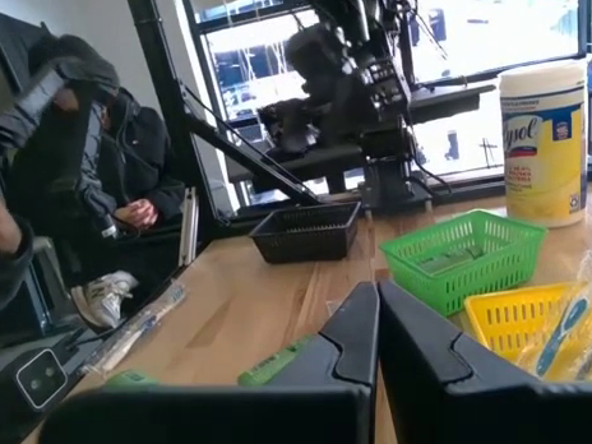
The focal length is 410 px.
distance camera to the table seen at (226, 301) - 555 millimeters.
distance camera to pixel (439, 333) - 72 millimeters.
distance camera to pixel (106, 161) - 1532 millimeters.
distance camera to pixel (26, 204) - 1502 millimeters.
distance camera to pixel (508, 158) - 542 millimeters.
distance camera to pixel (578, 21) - 2969 millimeters.
